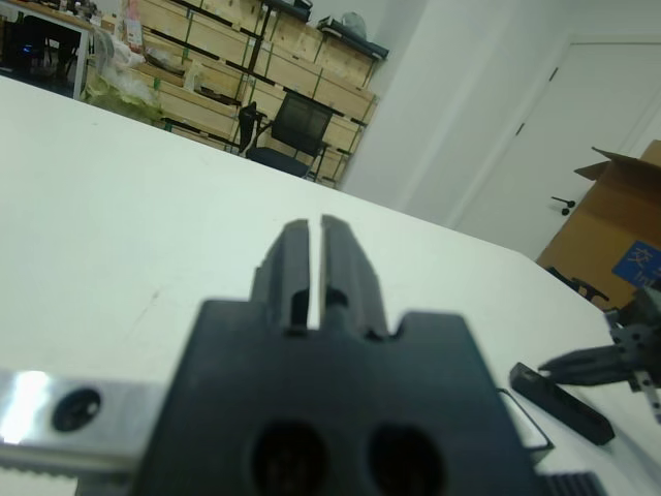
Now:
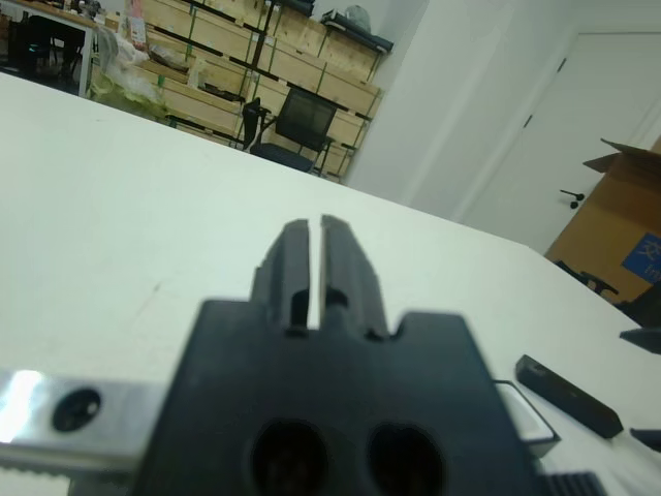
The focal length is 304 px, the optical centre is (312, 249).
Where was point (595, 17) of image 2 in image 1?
[587, 27]
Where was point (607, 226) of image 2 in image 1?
[598, 233]
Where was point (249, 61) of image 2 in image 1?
[245, 65]
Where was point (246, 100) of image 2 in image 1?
[242, 104]
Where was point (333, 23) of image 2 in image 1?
[329, 29]
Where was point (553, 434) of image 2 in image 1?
[546, 442]
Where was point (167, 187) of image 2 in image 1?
[164, 192]
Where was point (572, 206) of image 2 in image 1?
[563, 212]
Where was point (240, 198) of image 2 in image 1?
[237, 204]
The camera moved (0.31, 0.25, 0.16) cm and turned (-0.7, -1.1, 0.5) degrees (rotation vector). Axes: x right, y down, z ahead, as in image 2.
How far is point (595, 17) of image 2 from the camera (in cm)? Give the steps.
In image 1: (587, 27)
Lens distortion: too large to triangulate
Depth by eye ≈ 214.5 cm
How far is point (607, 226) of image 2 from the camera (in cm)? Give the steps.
In image 1: (598, 233)
Lens distortion: small
With the camera's turn undone = (598, 233) rotated by (0.7, 1.1, -0.5) degrees = (609, 226)
Shift in x = 609 - 607 = 2 px, too small to triangulate
Depth by eye ≈ 162.1 cm
